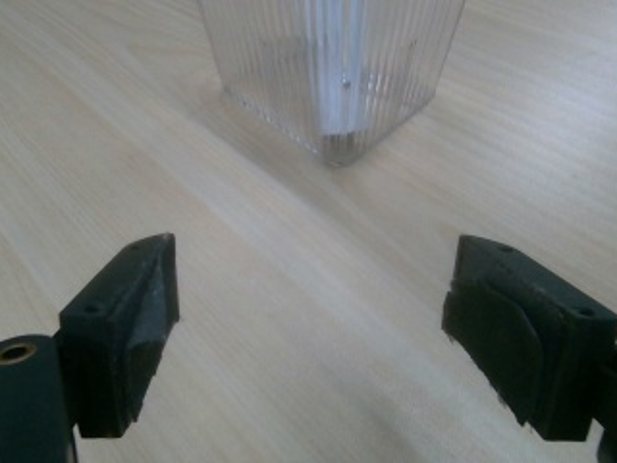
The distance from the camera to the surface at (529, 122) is 227 millimeters.
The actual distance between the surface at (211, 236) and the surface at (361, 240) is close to 68 millimeters.
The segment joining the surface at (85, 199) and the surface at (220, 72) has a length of 103 millimeters.
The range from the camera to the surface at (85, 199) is 205 millimeters.
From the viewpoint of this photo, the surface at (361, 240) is 188 millimeters away.
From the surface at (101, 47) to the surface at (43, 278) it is 183 millimeters.
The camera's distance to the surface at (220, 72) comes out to 236 millimeters.
